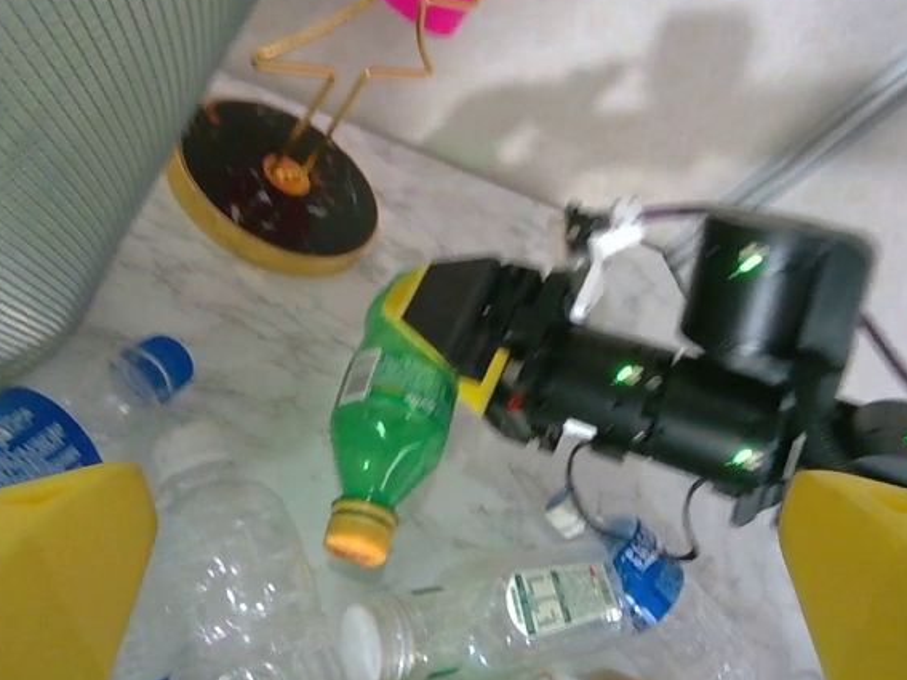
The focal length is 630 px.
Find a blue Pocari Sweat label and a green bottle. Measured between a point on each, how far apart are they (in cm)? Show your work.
Blue Pocari Sweat label: pixel (651, 576), depth ≈ 38.2 cm
Green bottle: pixel (395, 397), depth ≈ 30.2 cm
Offset across the image ≈ 19.2 cm
Depth offset = 38.2 − 30.2 = 8.0 cm
Total distance = √(offset across the image² + depth offset²) = √(19.2² + 8.0²) = 20.8 cm
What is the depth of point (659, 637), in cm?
44.3
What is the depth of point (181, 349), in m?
0.303
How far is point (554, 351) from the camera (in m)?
0.305
